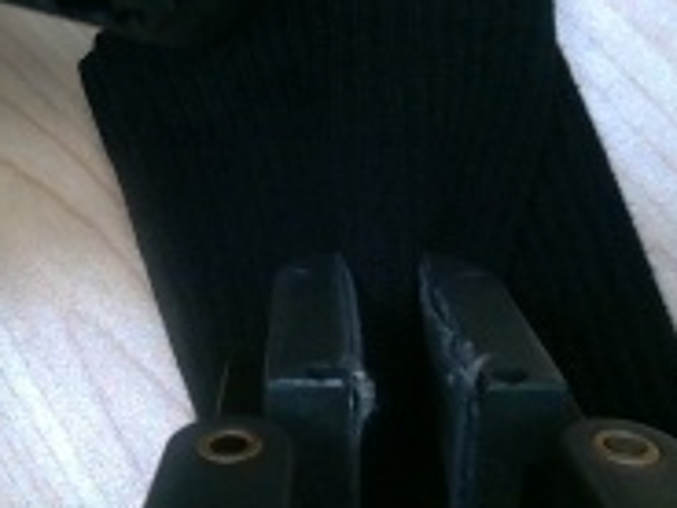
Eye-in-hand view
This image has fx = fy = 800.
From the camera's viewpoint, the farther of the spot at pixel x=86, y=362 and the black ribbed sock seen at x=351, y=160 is the spot at pixel x=86, y=362.
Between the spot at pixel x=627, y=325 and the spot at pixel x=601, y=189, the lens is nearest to the spot at pixel x=627, y=325.
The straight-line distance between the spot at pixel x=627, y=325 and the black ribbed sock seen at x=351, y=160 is 0.041 m.
